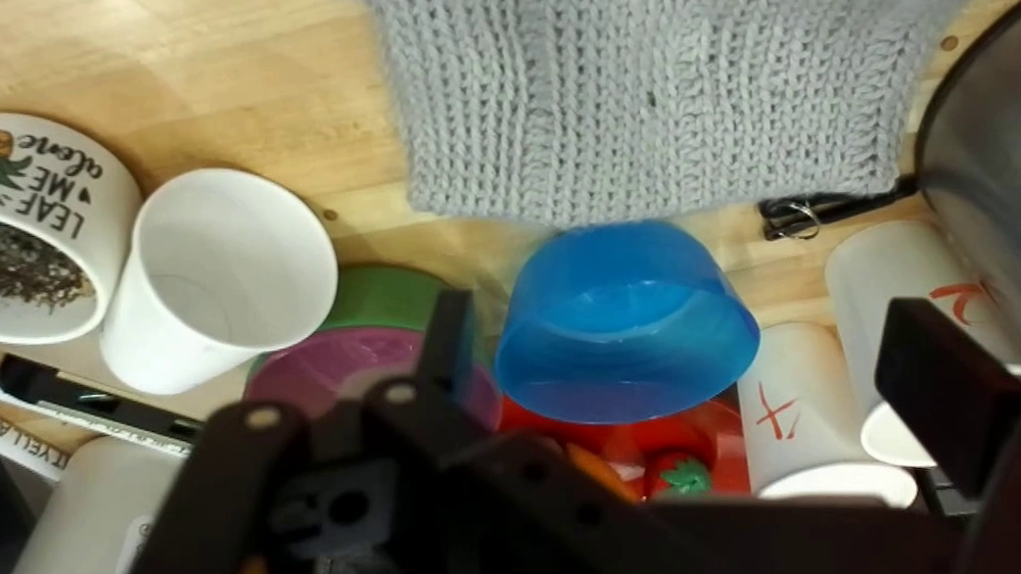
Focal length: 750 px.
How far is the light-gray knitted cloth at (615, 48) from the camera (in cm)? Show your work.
Physical size ≈ 18.7 cm
Edges: (383, 48), (933, 48)
Size in the image = 933 − 383 = 550 px
Distance from the camera = focal length × physical size ÷ size in the image = 750 × 18.7 ÷ 550 = 25.5 cm
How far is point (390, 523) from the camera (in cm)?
11.4
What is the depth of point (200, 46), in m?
0.27
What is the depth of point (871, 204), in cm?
34.9
